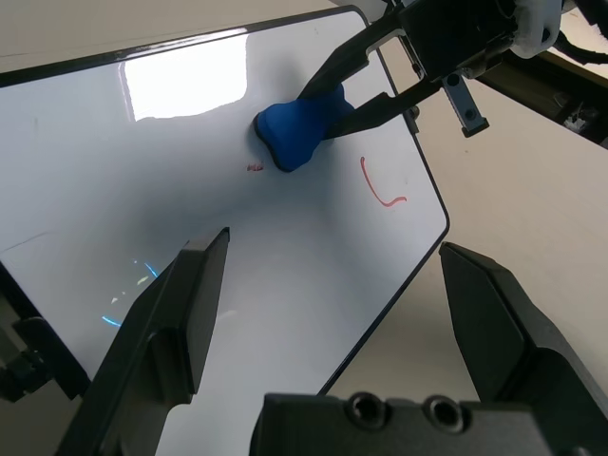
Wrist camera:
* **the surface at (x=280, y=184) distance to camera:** 23.1 cm
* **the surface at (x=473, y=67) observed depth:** 19.6 cm
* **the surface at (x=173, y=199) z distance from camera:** 18.0 cm
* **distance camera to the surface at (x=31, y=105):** 14.2 cm
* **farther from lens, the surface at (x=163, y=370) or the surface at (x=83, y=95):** the surface at (x=83, y=95)
